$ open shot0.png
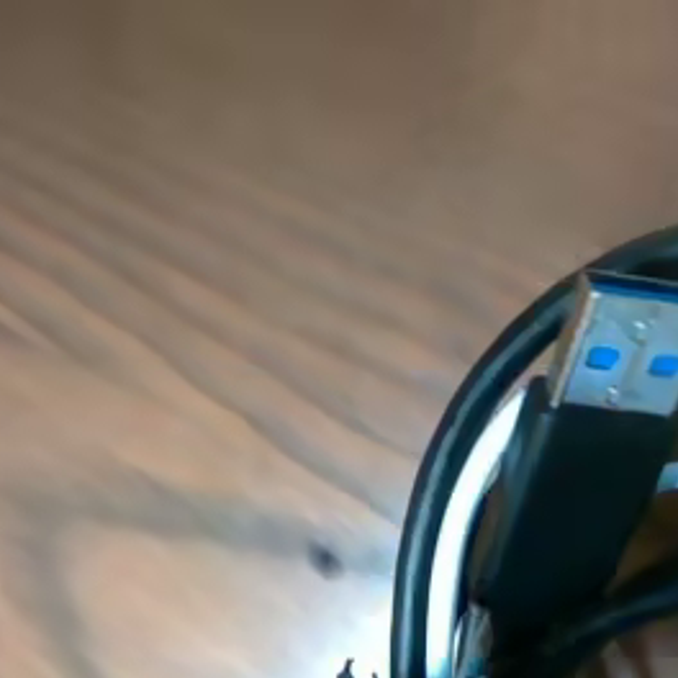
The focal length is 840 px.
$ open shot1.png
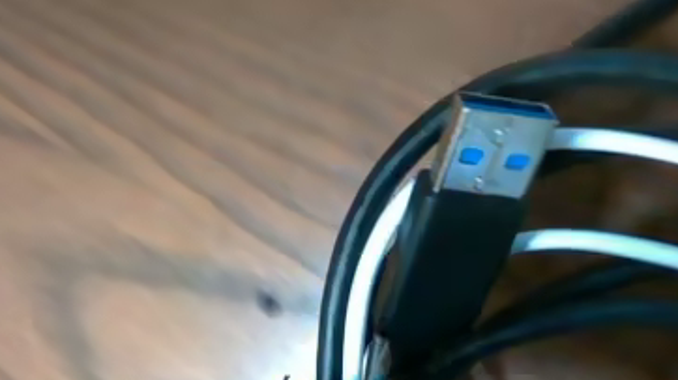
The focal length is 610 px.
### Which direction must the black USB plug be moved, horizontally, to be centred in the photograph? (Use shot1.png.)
Left.

